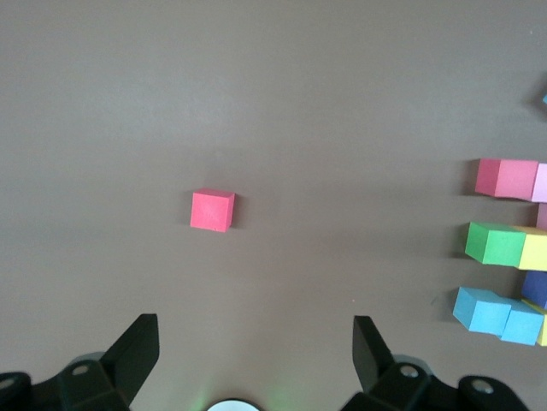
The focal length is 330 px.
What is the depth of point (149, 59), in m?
0.57
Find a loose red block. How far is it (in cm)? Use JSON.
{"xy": [213, 211], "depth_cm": 55.9}
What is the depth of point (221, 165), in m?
0.60
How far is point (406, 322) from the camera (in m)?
0.65
